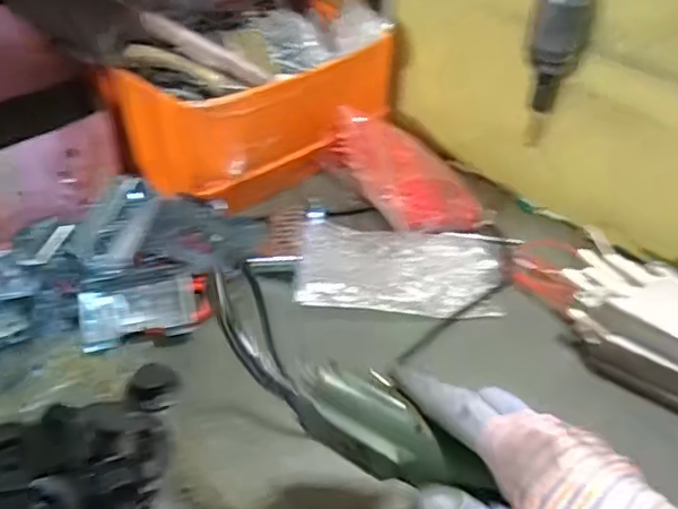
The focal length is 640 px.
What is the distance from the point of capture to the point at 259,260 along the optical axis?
0.540m

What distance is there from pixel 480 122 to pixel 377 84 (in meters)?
0.113

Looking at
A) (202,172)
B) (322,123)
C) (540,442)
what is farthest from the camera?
(322,123)

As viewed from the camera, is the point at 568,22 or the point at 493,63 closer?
the point at 568,22

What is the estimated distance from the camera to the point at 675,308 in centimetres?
46.6

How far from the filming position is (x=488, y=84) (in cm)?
62.6

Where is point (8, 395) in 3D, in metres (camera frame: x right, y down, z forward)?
(-0.237, 0.101, 0.462)

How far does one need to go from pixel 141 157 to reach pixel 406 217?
0.834 feet

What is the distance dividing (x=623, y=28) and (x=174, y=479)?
0.460m

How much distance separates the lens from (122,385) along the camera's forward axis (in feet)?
1.508

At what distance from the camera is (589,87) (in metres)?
0.541

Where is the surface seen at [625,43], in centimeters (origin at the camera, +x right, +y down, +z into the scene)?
(22.3, -16.4, 50.1)

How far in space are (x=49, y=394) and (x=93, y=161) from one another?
23.1 centimetres

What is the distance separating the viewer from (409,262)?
0.555 m

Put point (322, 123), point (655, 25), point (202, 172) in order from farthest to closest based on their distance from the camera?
point (322, 123)
point (202, 172)
point (655, 25)

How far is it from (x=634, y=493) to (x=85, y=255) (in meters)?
0.388

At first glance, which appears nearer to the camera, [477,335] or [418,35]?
[477,335]

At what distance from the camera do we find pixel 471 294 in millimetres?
531

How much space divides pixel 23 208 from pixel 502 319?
0.427 metres

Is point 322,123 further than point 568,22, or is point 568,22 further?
point 322,123

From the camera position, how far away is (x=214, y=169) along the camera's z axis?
576mm

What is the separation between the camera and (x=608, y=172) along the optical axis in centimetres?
57.0

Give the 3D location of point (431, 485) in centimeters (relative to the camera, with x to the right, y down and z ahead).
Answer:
(4.7, 11.7, 32.6)
